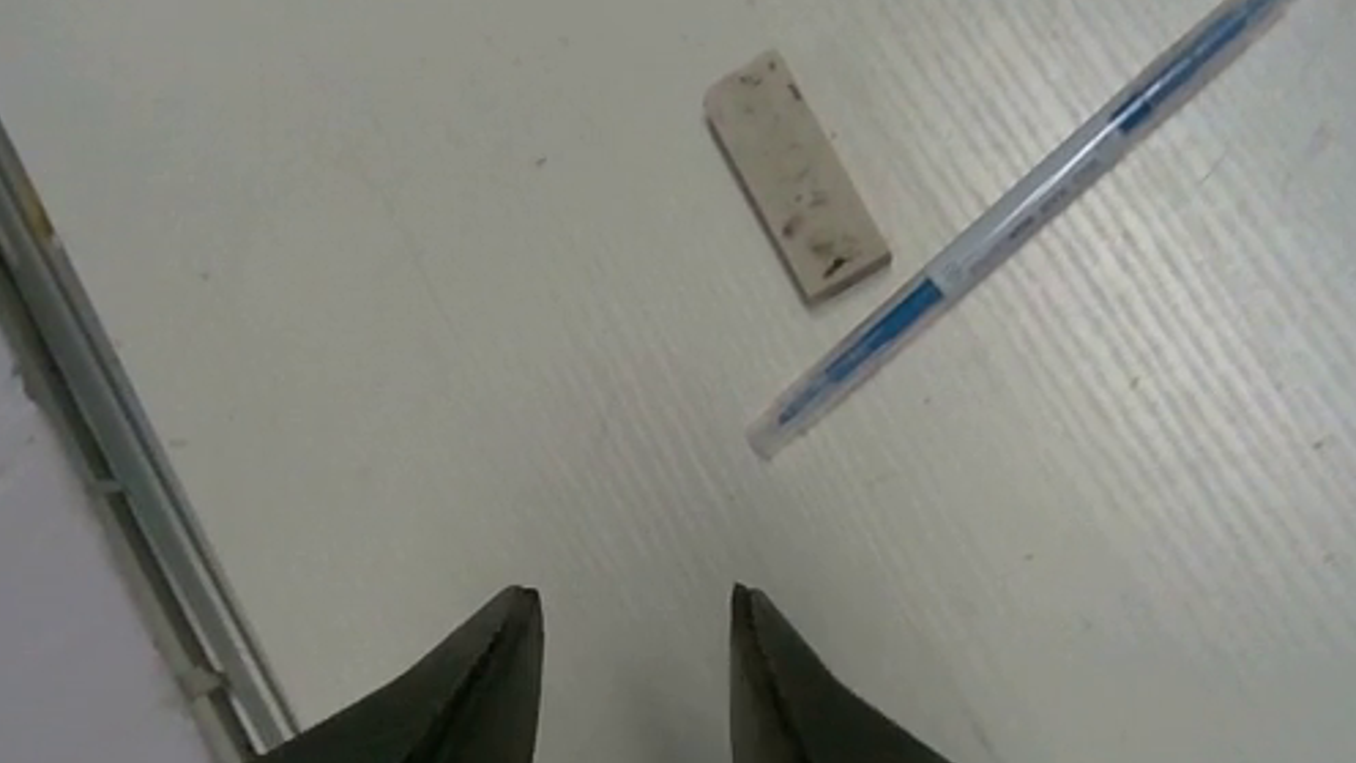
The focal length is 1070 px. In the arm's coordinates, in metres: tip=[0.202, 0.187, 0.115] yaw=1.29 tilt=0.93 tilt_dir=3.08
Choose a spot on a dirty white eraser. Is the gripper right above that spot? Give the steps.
Dirty white eraser: pixel (772, 138)
Where the gripper would land: (772, 572)
Error right in the image ≈ 0.001 m
Error up in the image ≈ 0.098 m
Image right, in the arm's axes = (cos(yaw), sin(yaw)) = (cos(1.29), sin(1.29)) = (0.277, 0.961)
Image up, in the arm's axes = (-sin(yaw), cos(yaw)) = (-0.961, 0.277)
Move = error right × image right + error up × image up = 0.001 × (0.277, 0.961) + 0.098 × (-0.961, 0.277) = (-0.094, 0.028) m
Target = tip + move = (0.202, 0.187) + (-0.094, 0.028) = (0.108, 0.215) m
Length of the move = √((-0.094)² + 0.028²) = 0.098 m
Lined up (within 0.02 m)? 0.098 ≥ 0.02, so no
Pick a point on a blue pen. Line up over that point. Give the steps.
Blue pen: pixel (1234, 25)
Where the gripper would land: (772, 572)
Error right in the image ≈ 0.098 m
Error up in the image ≈ 0.116 m
Image right, in the arm's axes = (cos(yaw), sin(yaw)) = (cos(1.29), sin(1.29)) = (0.277, 0.961)
Image up, in the arm's axes = (-sin(yaw), cos(yaw)) = (-0.961, 0.277)
Move = error right × image right + error up × image up = 0.098 × (0.277, 0.961) + 0.116 × (-0.961, 0.277) = (-0.084, 0.126) m
Target = tip + move = (0.202, 0.187) + (-0.084, 0.126) = (0.118, 0.313) m
Length of the move = √((-0.084)² + 0.126²) = 0.151 m
Lined up before the move (within 0.02 m)? 0.151 ≥ 0.02, so no
